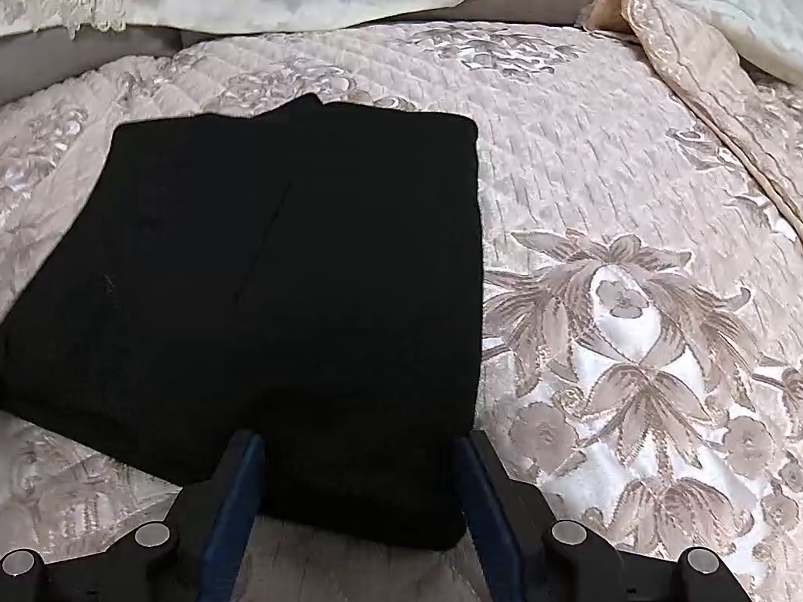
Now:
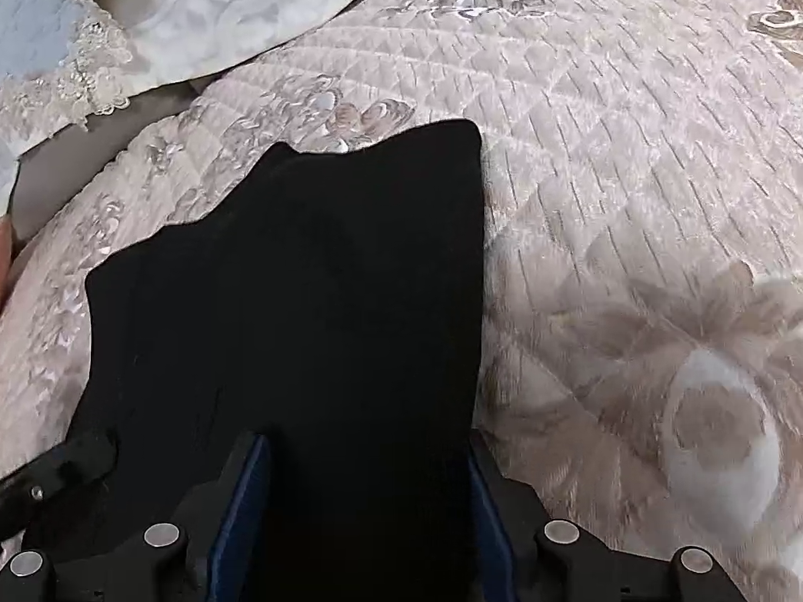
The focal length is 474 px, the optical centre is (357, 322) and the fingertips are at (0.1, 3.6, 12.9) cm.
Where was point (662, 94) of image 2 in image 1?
[599, 150]
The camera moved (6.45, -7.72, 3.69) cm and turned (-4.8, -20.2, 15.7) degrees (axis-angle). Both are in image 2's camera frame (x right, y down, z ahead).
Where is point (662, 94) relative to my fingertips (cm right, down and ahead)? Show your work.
In image 1: (599, 150)
Lens distortion: too large to triangulate
Estimated depth ~ 12.8 cm
Right of the camera ~ 10.9 cm
Down from the camera ~ -8.1 cm
From the fingertips = (right, down, depth) - fingertips = (10.9, -8.1, 12.8) - (0.1, 3.6, 12.9) = (10.8, -11.7, -0.1) cm
Between the fingers? no
